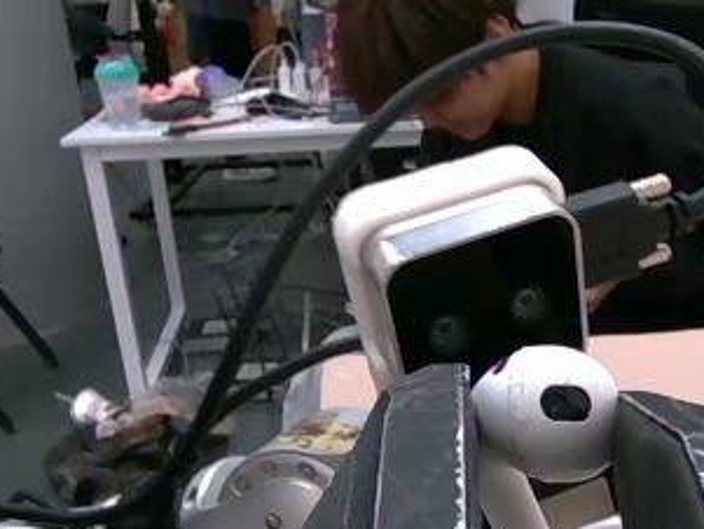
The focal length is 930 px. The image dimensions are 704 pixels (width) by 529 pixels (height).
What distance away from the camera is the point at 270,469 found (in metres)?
0.276

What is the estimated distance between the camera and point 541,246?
176 millimetres

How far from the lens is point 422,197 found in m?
0.179

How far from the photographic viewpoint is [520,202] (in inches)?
6.91

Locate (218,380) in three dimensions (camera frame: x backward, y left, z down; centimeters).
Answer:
(-25.6, 3.6, 3.2)

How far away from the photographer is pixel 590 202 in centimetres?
19.6

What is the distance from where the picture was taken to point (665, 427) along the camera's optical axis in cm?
7.9

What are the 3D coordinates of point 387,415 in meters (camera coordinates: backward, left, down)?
(-0.083, -0.003, 0.014)

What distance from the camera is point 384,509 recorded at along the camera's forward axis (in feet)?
0.222

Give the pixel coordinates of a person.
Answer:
(618, 118)

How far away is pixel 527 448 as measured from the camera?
0.097m
